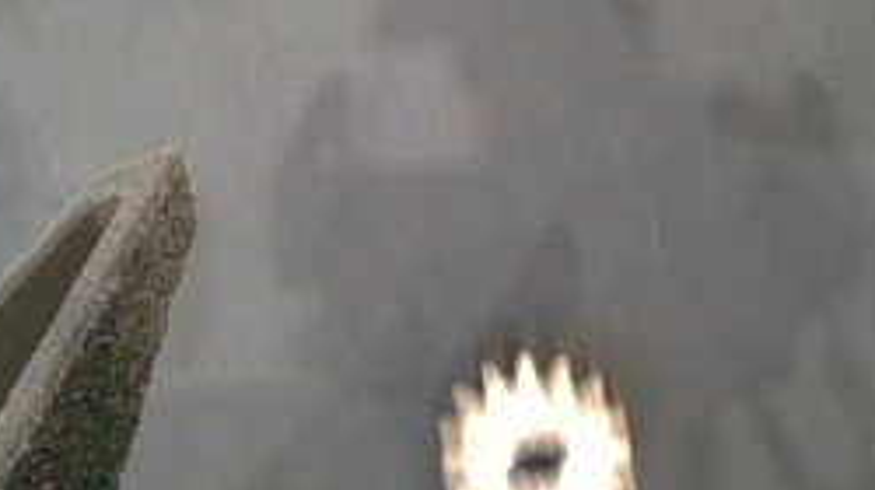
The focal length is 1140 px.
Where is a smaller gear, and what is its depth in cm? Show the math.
Location: (533, 432)
Opposite edges: (442, 462), (631, 462)
Size in the image = 631 - 442 = 189 px
Real size: about 4.2 cm
Distance from the camera = focal length * real size / size in the image = 1140 * 4.2 / 189 = 25.3 cm
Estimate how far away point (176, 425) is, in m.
0.28
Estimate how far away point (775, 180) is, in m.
0.26
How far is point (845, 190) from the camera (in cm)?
25.4
